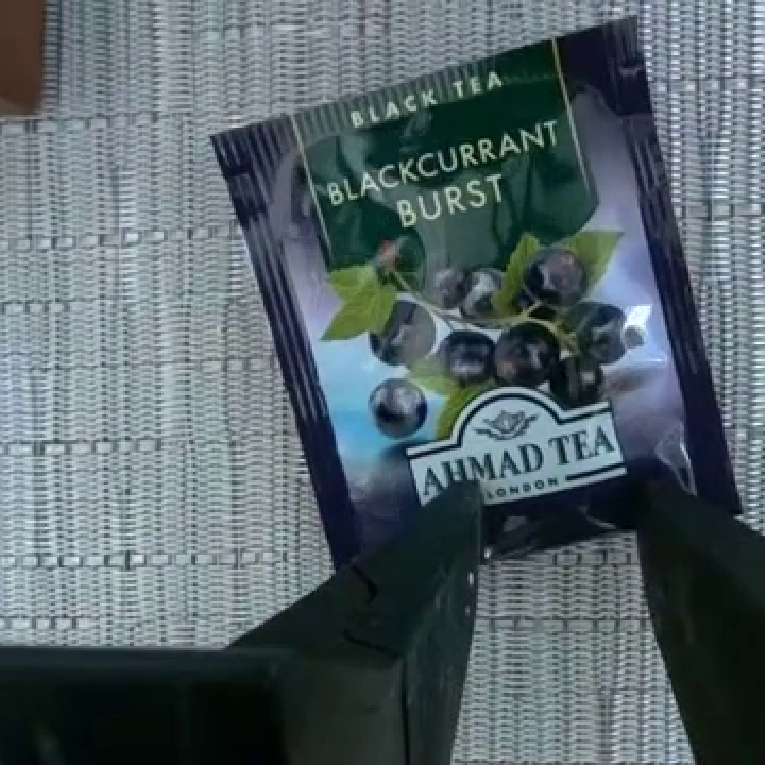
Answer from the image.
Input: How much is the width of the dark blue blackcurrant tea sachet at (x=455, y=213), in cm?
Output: 6.4
